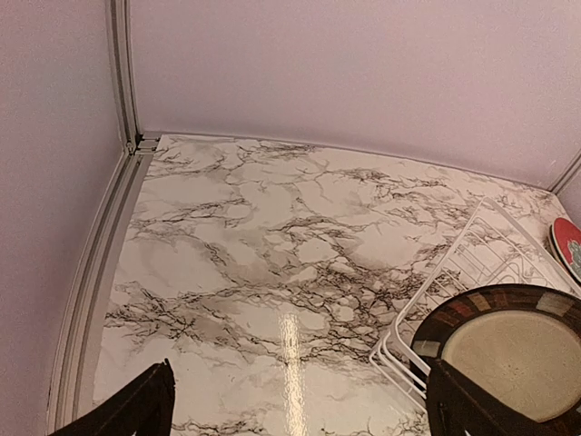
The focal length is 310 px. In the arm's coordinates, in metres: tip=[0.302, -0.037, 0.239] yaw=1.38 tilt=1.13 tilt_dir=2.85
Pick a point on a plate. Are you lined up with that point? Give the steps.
Plate: pixel (511, 336)
Where the gripper would land if lowered straight down: (253, 419)
Offset right in the image: about 0.207 m
Offset up in the image: about 0.038 m
Image right, in the arm's axes = (cos(yaw), sin(yaw)) = (cos(1.38), sin(1.38)) = (0.190, 0.982)
Image up, in the arm's axes = (-sin(yaw), cos(yaw)) = (-0.982, 0.190)
Move = offset right * image right + offset up * image up = 0.207 * (0.190, 0.982) + 0.038 * (-0.982, 0.190) = (0.002, 0.210) m
New position = tip + move = (0.302, -0.037) + (0.002, 0.210) = (0.304, 0.173) m
Distance to move = sqrt(0.002^2 + 0.210^2) = 0.210 m
Lined up (within 0.02 m)? 0.210 >= 0.02, so no
